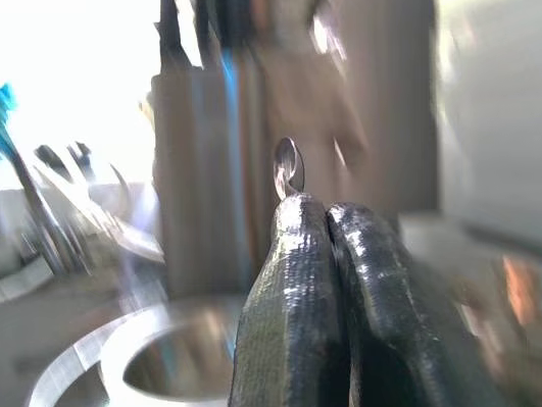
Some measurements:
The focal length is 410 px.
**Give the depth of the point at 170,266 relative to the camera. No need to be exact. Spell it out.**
Three hundred eighty-eight millimetres.

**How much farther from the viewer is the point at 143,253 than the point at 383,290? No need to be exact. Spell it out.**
Four hundred sixty-four millimetres.

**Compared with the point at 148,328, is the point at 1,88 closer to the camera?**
Nope.

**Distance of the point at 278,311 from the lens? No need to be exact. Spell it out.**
Sixty millimetres.

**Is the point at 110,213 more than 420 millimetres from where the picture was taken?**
Yep.

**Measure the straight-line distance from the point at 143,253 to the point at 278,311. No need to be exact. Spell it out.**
Four hundred ninety-seven millimetres.

